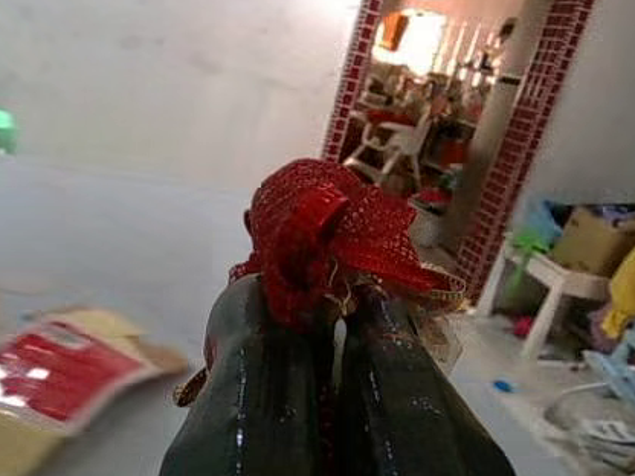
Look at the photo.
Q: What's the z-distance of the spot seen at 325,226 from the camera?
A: 9 cm
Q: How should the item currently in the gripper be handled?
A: It should be held gently and moved slowly, as its delicate material could snag or tear.
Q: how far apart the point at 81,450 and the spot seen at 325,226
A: 28 cm
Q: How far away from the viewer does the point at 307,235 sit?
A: 9 cm
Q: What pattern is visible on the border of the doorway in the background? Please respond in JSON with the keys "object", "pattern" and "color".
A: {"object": "doorway border", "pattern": "grid of small tiles with pale lines", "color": "dark red"}
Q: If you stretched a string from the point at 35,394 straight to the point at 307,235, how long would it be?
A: 28 cm
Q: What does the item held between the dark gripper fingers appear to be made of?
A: Thin mesh or net-like fabric
